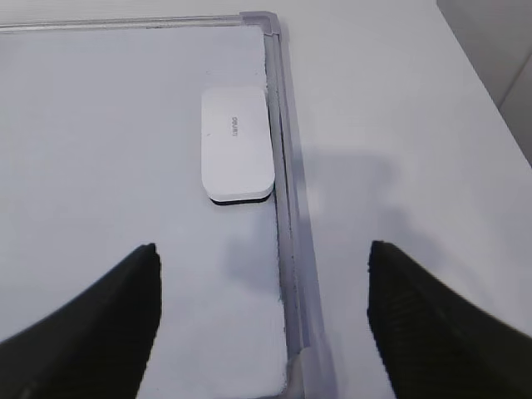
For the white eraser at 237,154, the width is 62 millimetres.
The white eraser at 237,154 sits 358 millimetres from the camera.
